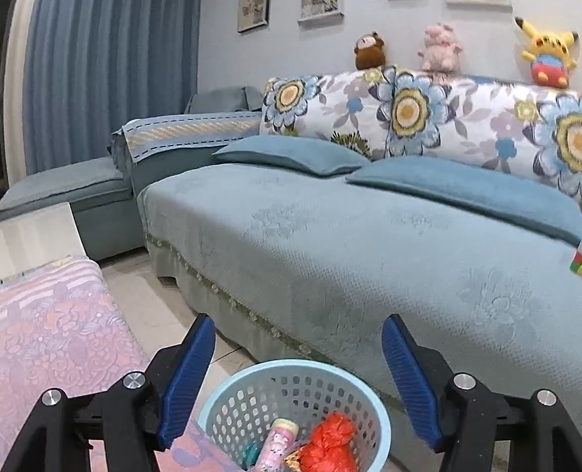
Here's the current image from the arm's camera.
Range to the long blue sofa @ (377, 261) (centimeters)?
48.7 centimeters
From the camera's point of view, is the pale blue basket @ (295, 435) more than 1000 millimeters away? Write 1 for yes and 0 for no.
0
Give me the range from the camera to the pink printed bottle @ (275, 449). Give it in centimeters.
44.2 centimeters
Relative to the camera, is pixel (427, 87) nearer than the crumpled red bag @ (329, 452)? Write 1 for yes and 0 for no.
0
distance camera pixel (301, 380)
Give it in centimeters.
49.0 centimeters
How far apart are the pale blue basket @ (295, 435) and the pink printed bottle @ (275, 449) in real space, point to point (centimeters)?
5.3 centimeters
